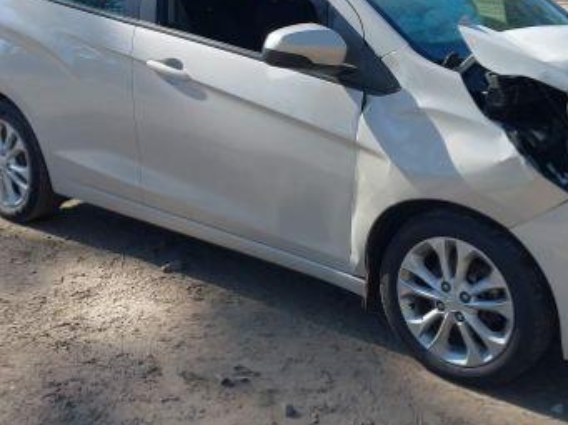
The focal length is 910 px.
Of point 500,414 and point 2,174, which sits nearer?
point 500,414

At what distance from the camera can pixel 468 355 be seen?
3485mm

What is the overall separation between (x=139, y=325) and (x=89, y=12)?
1.58 m

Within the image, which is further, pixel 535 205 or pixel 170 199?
pixel 170 199

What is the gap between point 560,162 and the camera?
3.23m

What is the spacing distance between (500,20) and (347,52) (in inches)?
35.9

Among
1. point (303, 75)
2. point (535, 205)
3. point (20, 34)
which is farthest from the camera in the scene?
point (20, 34)

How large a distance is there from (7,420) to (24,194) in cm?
197

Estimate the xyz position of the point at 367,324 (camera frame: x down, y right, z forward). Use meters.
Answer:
(0.50, 0.37, 4.11)

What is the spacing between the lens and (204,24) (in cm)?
415

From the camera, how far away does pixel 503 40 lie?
3361mm

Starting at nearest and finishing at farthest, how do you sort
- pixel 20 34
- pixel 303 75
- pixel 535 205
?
1. pixel 535 205
2. pixel 303 75
3. pixel 20 34

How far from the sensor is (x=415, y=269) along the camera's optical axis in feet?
11.6

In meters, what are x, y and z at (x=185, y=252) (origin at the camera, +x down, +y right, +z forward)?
(0.21, -0.51, 4.91)

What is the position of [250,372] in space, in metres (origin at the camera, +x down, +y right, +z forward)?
(0.64, -0.13, 3.73)

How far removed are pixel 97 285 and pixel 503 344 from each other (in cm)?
211

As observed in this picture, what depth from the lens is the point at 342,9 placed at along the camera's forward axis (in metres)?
3.67

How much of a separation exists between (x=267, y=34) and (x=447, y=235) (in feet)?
4.02

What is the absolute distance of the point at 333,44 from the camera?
11.4ft

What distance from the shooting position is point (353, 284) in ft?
12.3

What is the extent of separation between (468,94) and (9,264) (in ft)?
8.78

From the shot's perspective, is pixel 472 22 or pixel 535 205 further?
pixel 472 22

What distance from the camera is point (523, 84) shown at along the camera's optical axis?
11.0ft
